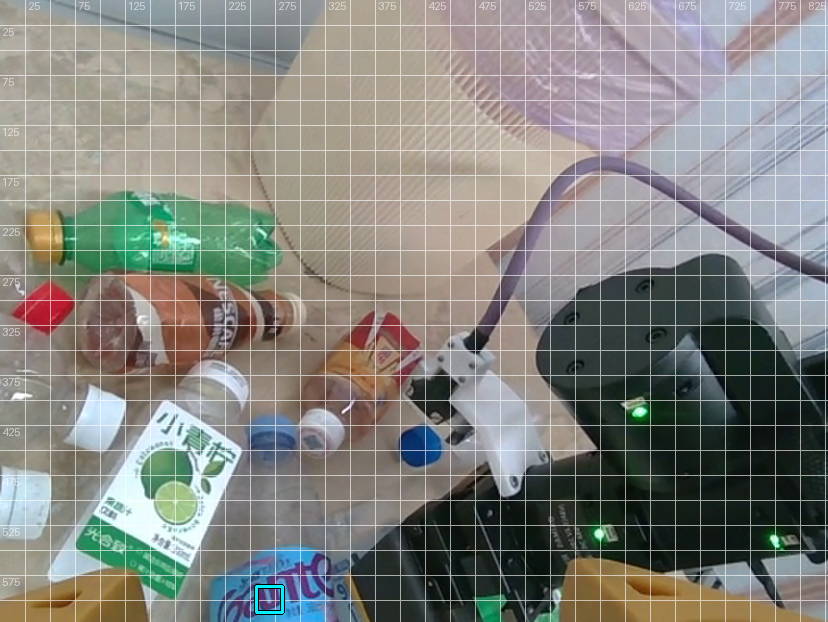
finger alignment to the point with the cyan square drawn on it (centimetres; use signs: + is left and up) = [3.6, -14.8]
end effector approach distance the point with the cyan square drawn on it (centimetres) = 13.7
